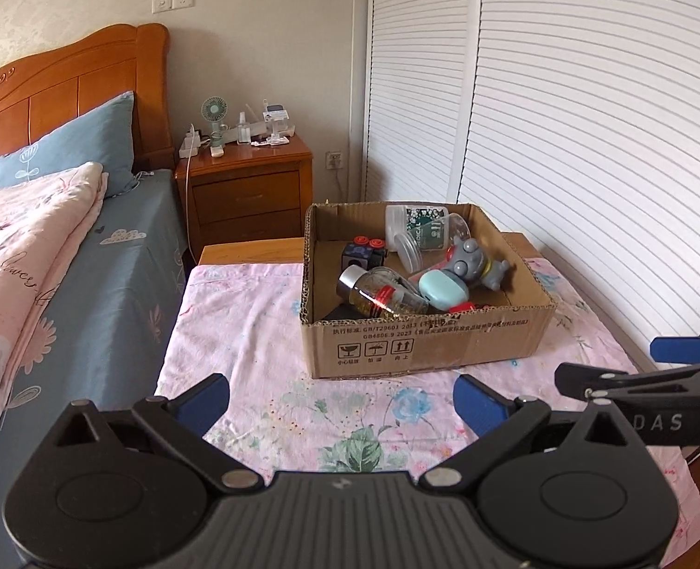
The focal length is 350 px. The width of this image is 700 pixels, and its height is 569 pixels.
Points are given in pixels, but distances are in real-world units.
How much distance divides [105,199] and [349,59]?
1.153m

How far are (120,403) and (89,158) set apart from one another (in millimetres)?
883

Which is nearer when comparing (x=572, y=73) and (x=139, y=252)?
(x=572, y=73)

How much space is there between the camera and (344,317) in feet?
1.189

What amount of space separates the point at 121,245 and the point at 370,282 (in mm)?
669

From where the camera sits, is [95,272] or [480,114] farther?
[480,114]

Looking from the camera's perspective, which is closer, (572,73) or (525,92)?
(572,73)

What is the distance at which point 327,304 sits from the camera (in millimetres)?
392

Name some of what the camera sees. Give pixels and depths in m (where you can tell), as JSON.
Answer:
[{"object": "pale teal oval case", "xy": [443, 288], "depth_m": 0.367}, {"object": "wooden nightstand", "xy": [248, 188], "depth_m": 1.122}, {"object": "small glass bottle", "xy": [378, 295]}, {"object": "clear plastic jar", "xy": [417, 232]}, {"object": "bed", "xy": [67, 244], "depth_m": 0.646}, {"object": "pink floral cloth", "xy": [253, 318], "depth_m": 0.394}]

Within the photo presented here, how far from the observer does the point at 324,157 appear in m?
1.557

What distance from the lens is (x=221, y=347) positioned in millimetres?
357

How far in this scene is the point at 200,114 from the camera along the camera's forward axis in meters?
1.209

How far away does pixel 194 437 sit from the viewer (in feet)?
0.231

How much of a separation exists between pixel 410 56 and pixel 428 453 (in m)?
1.163

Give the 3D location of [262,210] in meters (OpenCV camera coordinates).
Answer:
(-0.315, -0.268, 1.195)

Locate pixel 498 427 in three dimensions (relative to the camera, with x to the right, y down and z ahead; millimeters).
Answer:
(38, 36, 76)

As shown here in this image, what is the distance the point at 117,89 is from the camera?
0.910 m

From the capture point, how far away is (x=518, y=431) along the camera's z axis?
0.074m
